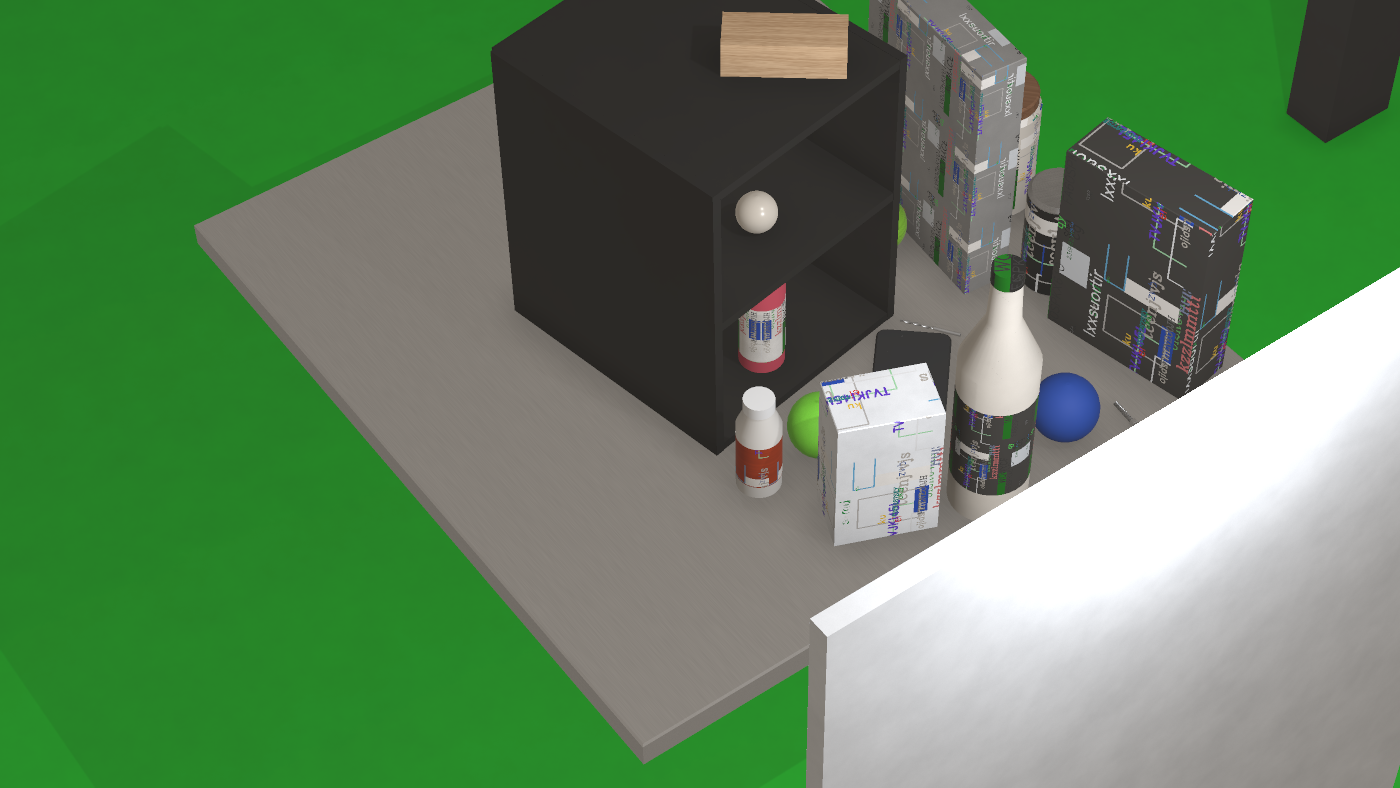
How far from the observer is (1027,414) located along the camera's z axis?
245.0 cm

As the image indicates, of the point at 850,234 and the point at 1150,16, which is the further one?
the point at 1150,16

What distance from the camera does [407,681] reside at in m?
3.291

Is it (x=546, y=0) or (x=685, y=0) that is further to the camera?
(x=546, y=0)

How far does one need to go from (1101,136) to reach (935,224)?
0.235 m

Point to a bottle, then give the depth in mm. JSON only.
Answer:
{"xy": [758, 444], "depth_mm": 2516}

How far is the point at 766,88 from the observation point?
8.042 feet

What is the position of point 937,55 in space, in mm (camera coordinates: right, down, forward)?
(225, -321, 2593)

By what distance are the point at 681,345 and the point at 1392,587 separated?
686 millimetres

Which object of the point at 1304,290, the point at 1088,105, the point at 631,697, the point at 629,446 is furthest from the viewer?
the point at 1088,105

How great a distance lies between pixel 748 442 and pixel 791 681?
824 millimetres

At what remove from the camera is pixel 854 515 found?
2505mm

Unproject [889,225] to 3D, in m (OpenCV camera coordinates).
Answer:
(0.182, -0.162, 2.630)

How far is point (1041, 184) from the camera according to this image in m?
2.677

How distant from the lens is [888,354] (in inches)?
105.63

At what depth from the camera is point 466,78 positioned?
402.3cm

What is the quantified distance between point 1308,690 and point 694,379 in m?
0.635

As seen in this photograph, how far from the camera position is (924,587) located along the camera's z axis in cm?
194.9
